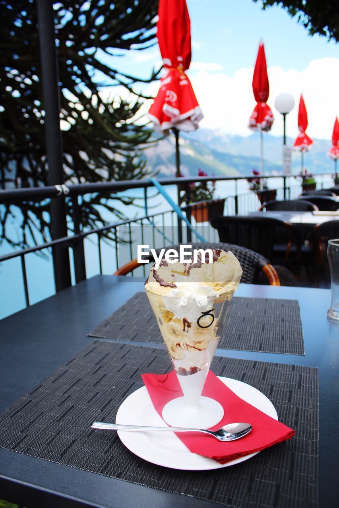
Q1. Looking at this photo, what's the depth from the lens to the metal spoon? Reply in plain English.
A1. That's 611 millimetres.

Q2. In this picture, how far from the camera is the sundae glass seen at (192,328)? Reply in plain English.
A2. Maybe 605 millimetres.

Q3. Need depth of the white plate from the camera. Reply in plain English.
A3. It's roughly 612 millimetres from the lens.

